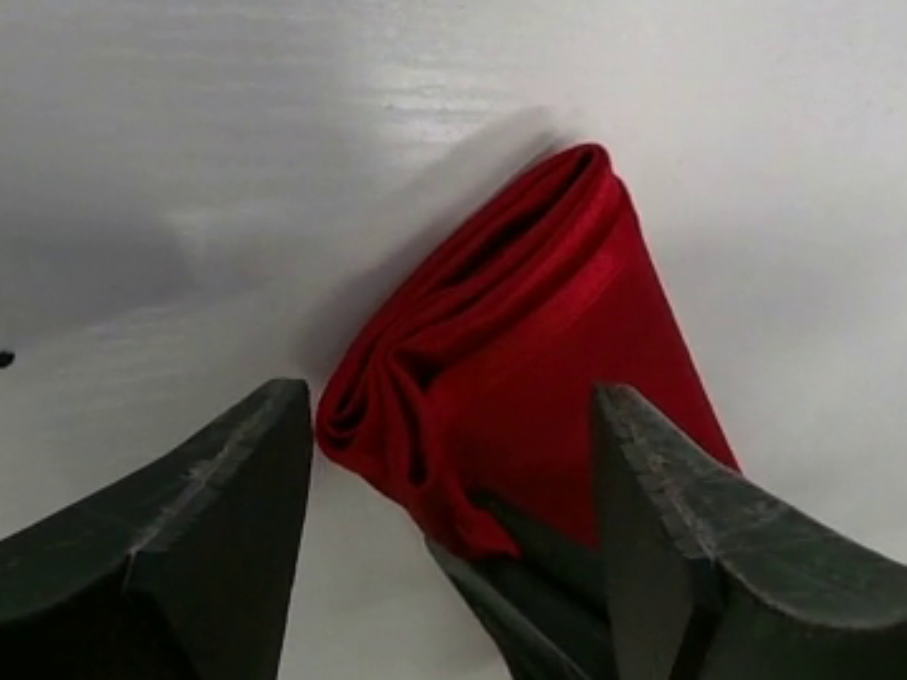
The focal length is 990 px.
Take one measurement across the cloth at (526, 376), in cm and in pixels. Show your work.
Real span ≈ 7.3 cm
Endpoints: (359, 474), (663, 298)
Apparent span = √((663 − 359)² + (474 − 298)²) = 351 px
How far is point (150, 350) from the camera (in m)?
0.164
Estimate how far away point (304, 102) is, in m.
0.158
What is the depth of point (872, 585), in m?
0.073
